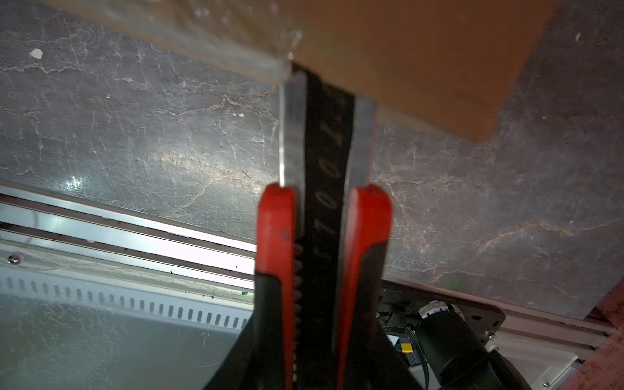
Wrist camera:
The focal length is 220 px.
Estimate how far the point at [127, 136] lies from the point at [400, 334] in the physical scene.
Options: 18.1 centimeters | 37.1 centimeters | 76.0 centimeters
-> 37.1 centimeters
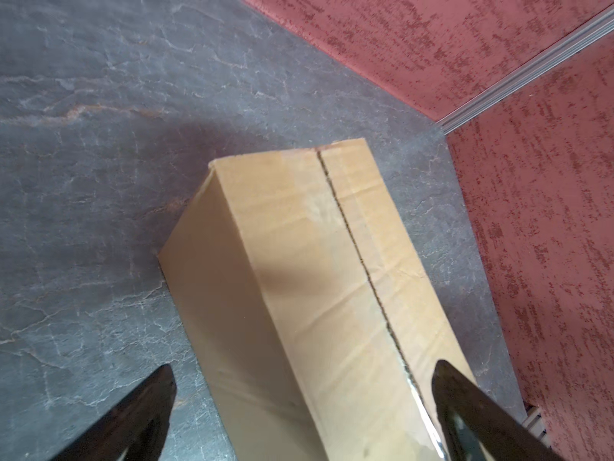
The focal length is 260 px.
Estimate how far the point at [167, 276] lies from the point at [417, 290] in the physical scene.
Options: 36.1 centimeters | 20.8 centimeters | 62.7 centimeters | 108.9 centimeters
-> 20.8 centimeters
